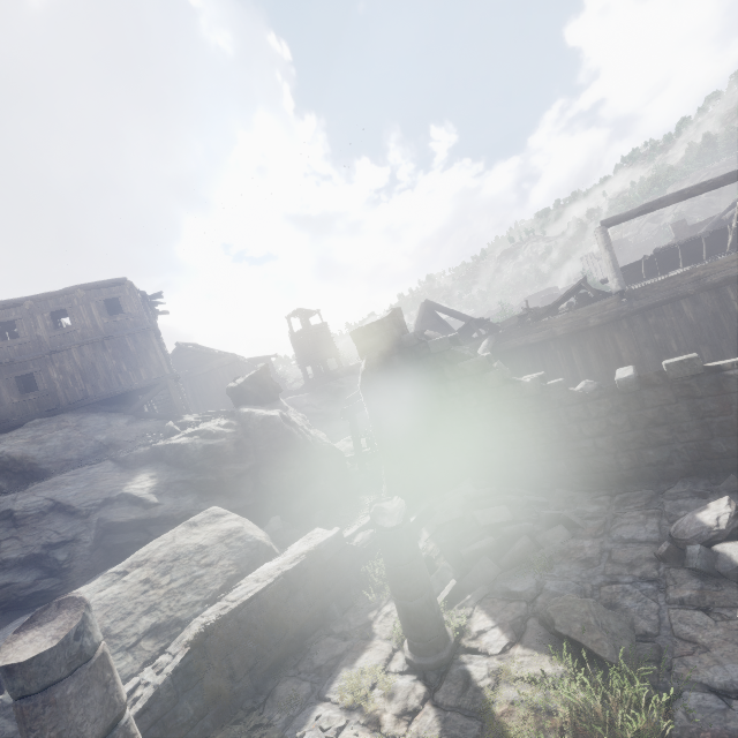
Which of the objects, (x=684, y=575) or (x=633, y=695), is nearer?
(x=633, y=695)

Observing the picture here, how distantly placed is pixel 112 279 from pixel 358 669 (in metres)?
21.7

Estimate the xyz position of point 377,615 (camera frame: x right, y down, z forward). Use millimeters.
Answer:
(155, 4404, 6602)

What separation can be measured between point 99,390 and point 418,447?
671 inches

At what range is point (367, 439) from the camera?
61.0 ft

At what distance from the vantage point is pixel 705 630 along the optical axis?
4312 mm

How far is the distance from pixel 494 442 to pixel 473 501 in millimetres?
1834

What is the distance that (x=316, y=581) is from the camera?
7.02 m

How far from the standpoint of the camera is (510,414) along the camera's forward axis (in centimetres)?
923

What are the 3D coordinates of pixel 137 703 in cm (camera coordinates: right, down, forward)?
(-300, 435, 479)

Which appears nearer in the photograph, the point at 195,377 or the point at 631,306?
the point at 631,306

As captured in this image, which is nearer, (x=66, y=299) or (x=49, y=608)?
(x=49, y=608)

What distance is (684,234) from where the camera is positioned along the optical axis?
127 feet

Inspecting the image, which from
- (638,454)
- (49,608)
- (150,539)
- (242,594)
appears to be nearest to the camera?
(49,608)

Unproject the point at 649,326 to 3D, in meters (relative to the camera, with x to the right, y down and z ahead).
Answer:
(9.33, -1.40, 12.27)

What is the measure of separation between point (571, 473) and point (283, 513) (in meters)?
10.4

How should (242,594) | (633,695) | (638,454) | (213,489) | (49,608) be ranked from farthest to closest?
(213,489) → (638,454) → (242,594) → (633,695) → (49,608)

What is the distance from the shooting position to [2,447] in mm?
14680

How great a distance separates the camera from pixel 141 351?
19.7 m

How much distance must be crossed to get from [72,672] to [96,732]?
0.43 m

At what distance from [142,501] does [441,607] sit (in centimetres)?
1023

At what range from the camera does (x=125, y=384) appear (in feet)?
62.6

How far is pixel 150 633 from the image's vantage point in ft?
22.7
